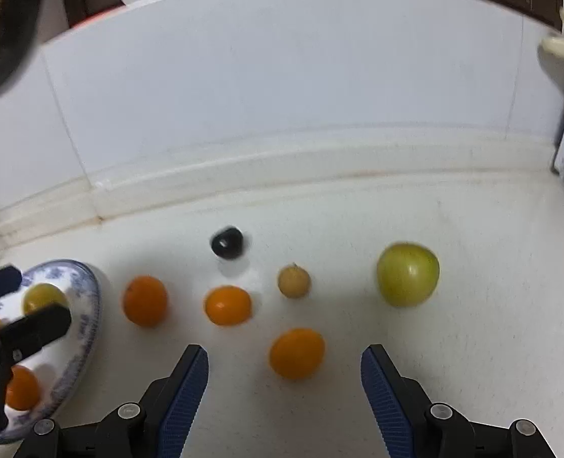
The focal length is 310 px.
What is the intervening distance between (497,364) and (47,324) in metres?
0.28

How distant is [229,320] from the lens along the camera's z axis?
0.21 meters

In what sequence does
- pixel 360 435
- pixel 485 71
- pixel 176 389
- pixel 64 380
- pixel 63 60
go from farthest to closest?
pixel 485 71
pixel 63 60
pixel 64 380
pixel 360 435
pixel 176 389

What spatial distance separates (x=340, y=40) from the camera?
283 mm

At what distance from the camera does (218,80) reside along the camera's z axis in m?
0.30

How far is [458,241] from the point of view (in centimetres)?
27.6

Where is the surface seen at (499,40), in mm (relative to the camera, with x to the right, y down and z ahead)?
(272, -253, 270)

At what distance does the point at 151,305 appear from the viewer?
21.8 cm

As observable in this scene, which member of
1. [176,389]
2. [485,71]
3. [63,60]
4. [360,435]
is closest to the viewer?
[176,389]

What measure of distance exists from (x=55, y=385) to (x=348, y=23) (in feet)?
1.41

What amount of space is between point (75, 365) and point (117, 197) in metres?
0.22

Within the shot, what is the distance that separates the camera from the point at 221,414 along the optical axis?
17.3cm

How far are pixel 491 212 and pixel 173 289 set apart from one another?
353 mm

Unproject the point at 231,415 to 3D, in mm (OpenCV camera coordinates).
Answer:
(-33, 118, 172)

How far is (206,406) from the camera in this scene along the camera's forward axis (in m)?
0.18

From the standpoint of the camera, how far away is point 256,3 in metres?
0.25

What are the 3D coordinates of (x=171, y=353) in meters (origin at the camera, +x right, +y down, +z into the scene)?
(-0.084, 0.092, 0.211)

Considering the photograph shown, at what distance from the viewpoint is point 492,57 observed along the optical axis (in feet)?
0.94

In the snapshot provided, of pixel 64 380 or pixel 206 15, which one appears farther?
pixel 206 15

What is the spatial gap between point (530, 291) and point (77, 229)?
0.53 metres

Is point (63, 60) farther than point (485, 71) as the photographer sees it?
No

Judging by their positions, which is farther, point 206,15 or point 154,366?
point 206,15

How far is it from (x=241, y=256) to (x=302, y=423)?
162mm
